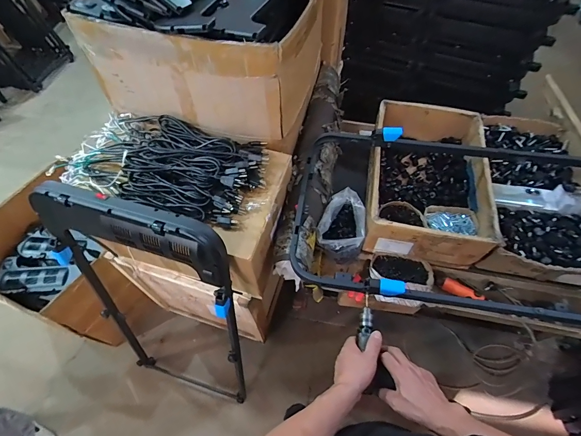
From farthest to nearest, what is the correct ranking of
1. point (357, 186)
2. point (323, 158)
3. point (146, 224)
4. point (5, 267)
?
1. point (5, 267)
2. point (357, 186)
3. point (323, 158)
4. point (146, 224)

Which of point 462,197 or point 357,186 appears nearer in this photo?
point 462,197

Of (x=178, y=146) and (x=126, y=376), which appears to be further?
(x=126, y=376)

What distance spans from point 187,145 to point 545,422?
1.710 metres

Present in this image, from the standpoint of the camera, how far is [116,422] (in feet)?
4.491

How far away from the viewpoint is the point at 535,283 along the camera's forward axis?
0.911m

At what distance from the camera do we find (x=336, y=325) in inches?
61.97

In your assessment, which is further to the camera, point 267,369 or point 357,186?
point 267,369

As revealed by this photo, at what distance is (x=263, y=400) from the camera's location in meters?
1.403

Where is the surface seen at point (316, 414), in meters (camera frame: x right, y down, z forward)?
(0.043, 0.324, 0.527)

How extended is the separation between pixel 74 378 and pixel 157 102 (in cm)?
129.9

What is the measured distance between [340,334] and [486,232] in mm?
914

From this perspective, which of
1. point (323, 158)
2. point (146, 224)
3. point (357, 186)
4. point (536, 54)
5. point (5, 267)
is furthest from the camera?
point (536, 54)

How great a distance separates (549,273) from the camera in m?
0.830

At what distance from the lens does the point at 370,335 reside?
0.662 metres

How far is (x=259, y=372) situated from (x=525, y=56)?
1971mm

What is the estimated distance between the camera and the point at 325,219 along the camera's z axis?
917 millimetres

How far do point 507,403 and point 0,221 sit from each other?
2253 mm

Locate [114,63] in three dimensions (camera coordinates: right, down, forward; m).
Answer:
(-0.455, -0.399, 0.827)

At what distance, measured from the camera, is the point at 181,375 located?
1423 mm

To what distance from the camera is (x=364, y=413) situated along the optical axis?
1278mm

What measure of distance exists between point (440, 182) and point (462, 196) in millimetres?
93

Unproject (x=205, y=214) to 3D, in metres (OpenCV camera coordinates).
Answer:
(-0.206, -0.009, 0.776)
